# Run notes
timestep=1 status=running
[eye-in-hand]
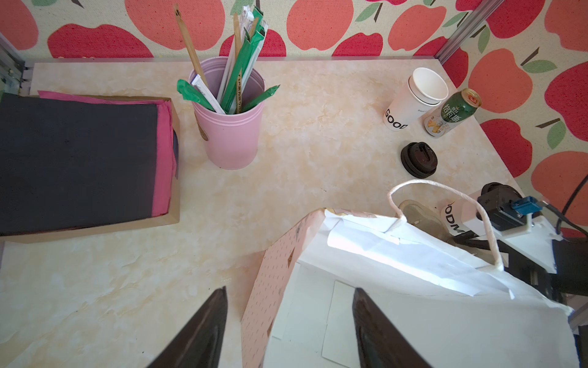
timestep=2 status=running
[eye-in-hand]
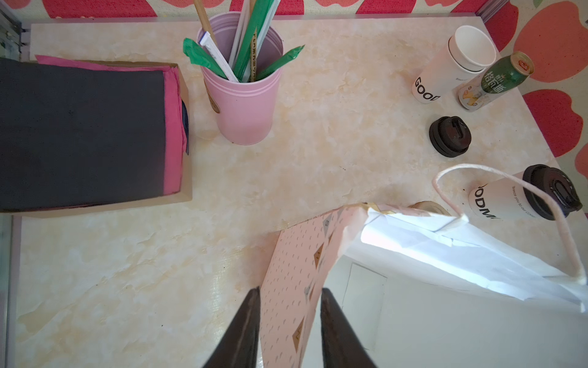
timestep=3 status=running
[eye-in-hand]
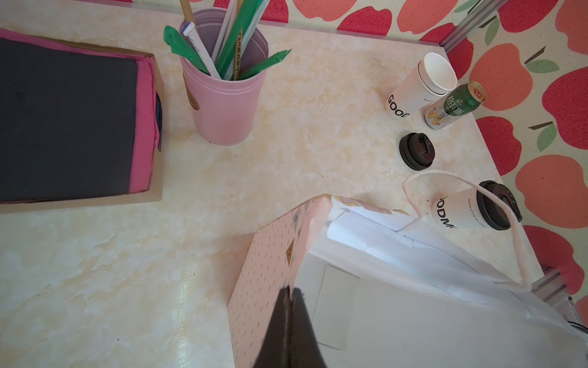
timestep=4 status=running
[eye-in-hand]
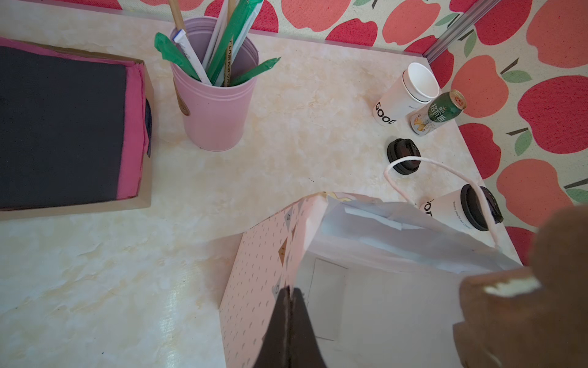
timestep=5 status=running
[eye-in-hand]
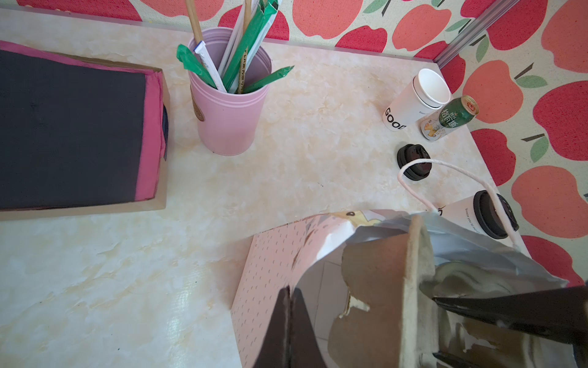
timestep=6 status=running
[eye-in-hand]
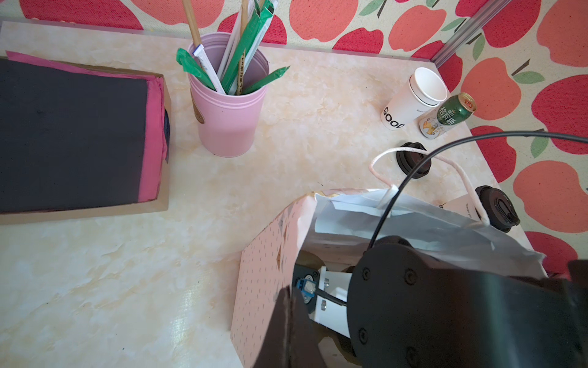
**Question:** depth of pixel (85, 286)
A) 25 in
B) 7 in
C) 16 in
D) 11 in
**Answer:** D) 11 in

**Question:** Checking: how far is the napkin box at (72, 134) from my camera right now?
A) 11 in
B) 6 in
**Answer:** A) 11 in

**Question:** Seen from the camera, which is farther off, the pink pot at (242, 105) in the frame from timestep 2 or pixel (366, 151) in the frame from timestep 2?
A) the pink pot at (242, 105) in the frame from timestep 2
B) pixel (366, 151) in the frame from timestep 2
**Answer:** B) pixel (366, 151) in the frame from timestep 2

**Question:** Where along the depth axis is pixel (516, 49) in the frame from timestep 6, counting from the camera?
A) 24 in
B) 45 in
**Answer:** A) 24 in

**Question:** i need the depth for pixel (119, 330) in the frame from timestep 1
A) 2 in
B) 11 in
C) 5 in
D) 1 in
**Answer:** B) 11 in

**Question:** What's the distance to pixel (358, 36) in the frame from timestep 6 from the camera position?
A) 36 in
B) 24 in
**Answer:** B) 24 in

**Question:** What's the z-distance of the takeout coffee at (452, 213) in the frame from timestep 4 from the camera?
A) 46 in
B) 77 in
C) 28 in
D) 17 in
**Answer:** D) 17 in

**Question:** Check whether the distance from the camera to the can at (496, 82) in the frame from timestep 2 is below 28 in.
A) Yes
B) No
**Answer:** A) Yes

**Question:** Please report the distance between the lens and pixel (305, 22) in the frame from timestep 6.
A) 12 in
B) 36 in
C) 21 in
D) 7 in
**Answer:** C) 21 in

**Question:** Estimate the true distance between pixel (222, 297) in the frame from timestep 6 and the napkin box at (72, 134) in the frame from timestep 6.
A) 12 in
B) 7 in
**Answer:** A) 12 in

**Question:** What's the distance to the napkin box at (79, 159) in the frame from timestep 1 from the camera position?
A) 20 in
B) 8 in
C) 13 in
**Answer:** C) 13 in

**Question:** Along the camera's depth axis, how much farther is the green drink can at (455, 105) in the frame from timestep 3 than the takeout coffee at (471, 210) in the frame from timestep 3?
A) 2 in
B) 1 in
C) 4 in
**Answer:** C) 4 in

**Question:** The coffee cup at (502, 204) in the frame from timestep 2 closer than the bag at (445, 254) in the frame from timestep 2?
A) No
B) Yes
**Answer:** A) No

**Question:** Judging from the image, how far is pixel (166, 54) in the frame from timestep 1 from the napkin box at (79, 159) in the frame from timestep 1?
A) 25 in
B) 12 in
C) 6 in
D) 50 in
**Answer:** B) 12 in

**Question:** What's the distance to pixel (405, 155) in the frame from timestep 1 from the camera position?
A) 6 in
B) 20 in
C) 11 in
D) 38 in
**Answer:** B) 20 in

